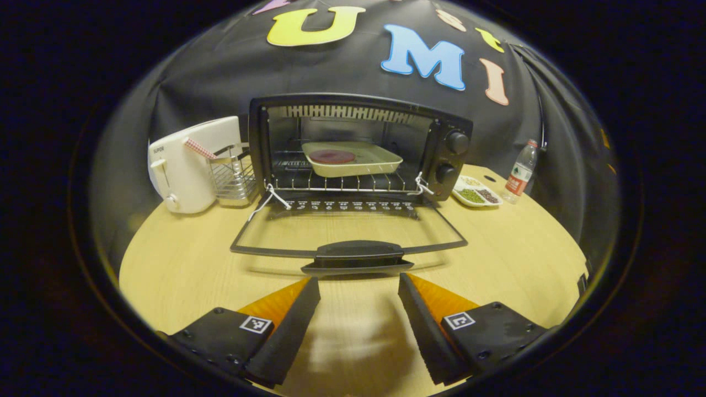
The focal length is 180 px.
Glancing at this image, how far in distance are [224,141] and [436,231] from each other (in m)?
0.449

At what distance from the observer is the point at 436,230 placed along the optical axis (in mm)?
272

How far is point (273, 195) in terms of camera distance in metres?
0.271

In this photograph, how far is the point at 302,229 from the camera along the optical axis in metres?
0.256

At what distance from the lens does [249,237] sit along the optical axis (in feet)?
0.744

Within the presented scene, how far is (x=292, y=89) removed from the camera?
40.4cm

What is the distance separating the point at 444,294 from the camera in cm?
9.8

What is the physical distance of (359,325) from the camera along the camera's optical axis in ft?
0.436

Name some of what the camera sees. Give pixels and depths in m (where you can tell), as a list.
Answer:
- plastic bottle [521, 171]
- wire basket [234, 179]
- white toaster [190, 162]
- black electric oven [449, 119]: 0.219 m

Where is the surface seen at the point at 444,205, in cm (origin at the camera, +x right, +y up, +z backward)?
(19.3, -1.0, -34.2)

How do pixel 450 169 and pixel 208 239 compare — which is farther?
pixel 450 169

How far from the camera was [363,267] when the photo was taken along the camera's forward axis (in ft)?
0.544

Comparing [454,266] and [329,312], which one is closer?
[329,312]

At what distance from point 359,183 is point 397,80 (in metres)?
0.463

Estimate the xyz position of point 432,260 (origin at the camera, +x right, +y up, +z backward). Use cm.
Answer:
(10.9, -9.3, -21.7)

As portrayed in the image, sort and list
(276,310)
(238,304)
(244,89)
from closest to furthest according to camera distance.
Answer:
(276,310), (238,304), (244,89)

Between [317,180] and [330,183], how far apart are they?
0.025 m

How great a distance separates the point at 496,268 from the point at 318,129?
0.521 meters
